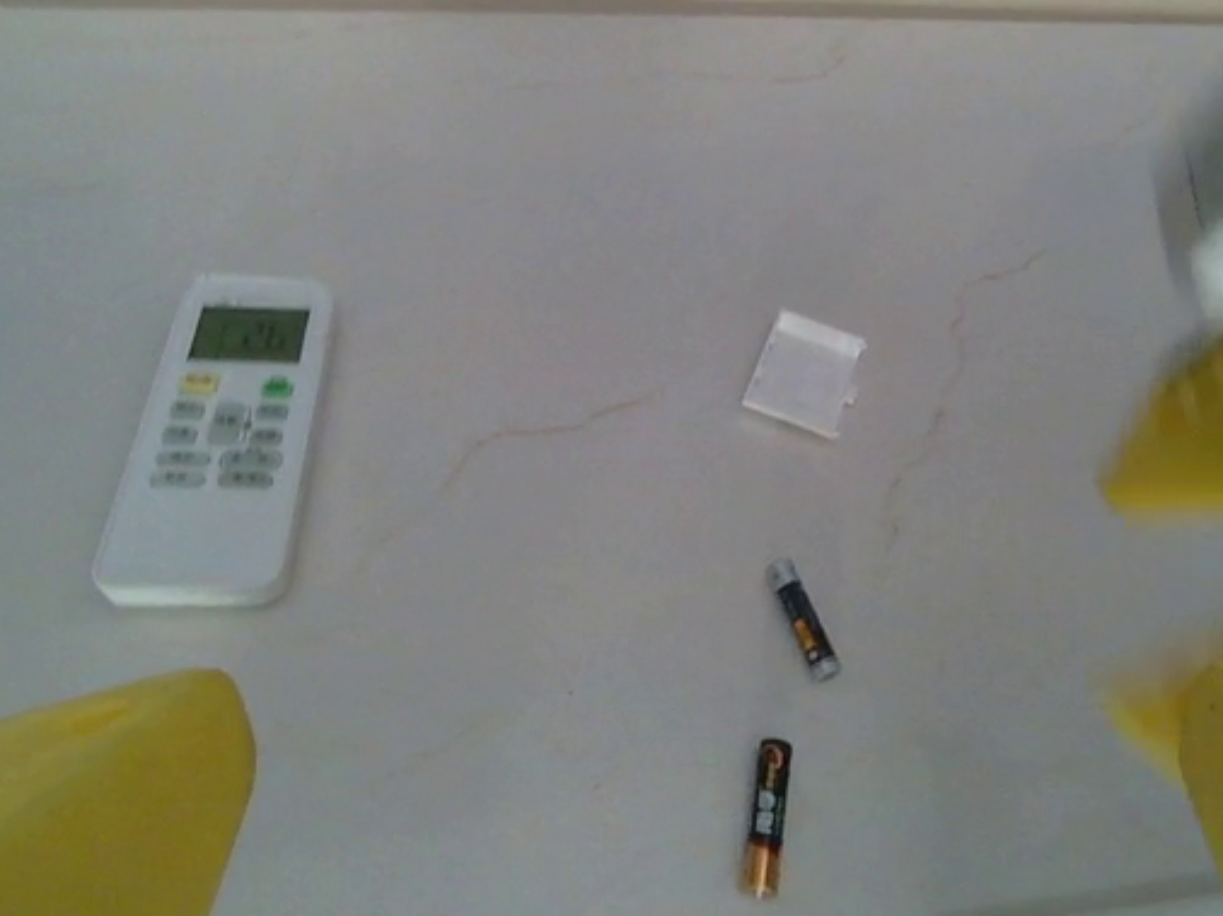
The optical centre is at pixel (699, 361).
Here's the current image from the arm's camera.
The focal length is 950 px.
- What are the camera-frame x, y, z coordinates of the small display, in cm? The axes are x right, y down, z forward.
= (-17.0, -1.0, 34.4)
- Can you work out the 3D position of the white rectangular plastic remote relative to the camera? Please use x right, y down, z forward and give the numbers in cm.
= (-15.6, 5.0, 29.7)
